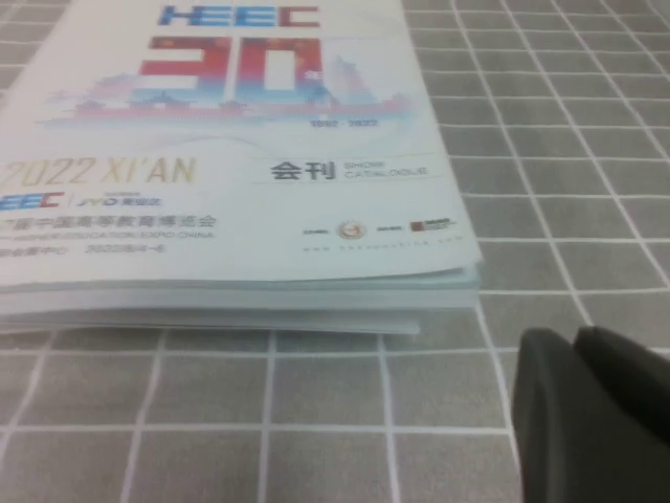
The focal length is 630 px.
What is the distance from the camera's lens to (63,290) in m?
0.22

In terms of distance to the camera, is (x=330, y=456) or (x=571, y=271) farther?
(x=571, y=271)

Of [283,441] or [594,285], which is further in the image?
[594,285]

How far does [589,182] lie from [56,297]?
284 mm

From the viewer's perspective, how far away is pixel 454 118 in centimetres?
40.8

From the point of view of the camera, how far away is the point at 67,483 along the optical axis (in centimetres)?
22.5

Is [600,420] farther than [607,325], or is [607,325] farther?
[607,325]

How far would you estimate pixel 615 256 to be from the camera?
314 mm

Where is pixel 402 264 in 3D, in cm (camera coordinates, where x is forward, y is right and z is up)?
(22.9, 2.8, -0.2)

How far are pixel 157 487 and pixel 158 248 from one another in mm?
85

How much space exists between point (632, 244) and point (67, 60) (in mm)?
313

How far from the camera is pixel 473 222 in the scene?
0.33 meters

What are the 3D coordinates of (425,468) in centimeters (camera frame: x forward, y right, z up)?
(22.9, 3.6, -7.6)

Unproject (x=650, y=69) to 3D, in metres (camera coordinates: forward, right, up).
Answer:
(0.464, 0.236, 0.138)

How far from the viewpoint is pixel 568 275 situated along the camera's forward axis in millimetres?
304

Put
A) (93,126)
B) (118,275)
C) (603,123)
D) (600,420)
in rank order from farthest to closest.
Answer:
(603,123) → (93,126) → (118,275) → (600,420)

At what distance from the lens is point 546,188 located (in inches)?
13.96

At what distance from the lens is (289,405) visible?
0.25 meters

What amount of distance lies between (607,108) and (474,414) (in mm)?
269

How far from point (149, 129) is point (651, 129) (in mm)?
307

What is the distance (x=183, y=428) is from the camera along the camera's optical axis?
242 mm

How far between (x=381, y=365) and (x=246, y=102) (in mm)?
149

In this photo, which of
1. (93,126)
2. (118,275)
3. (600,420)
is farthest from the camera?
(93,126)
